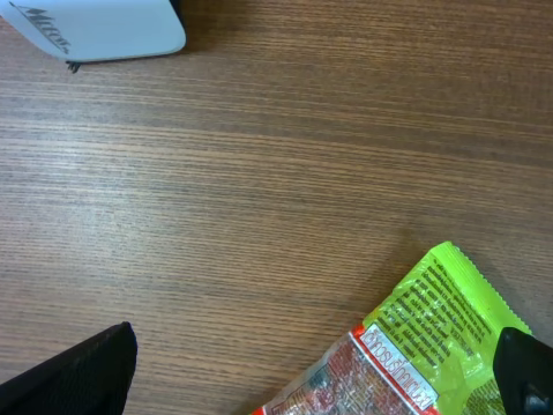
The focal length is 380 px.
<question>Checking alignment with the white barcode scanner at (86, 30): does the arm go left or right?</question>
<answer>From what I can see, left.</answer>
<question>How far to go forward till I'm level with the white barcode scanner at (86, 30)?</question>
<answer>159 mm more.</answer>
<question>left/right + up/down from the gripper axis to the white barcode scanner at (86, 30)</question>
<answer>The gripper should go 131 mm left and 75 mm up.</answer>
